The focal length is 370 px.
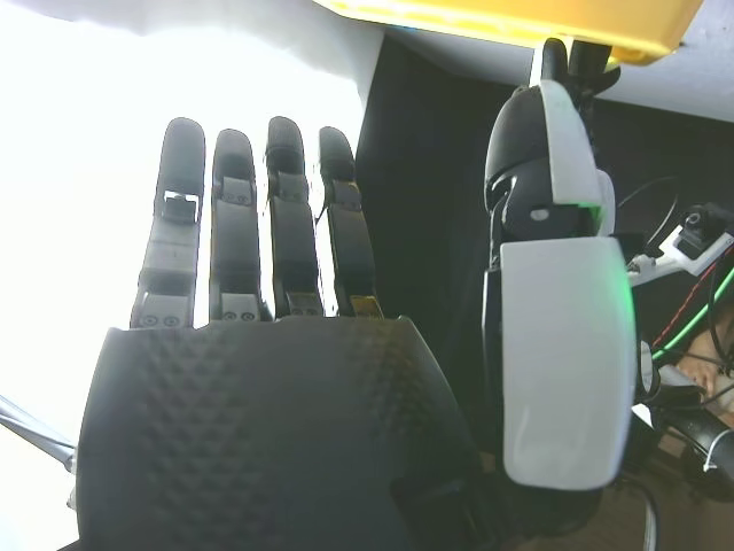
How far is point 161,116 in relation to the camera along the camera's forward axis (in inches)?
16.84
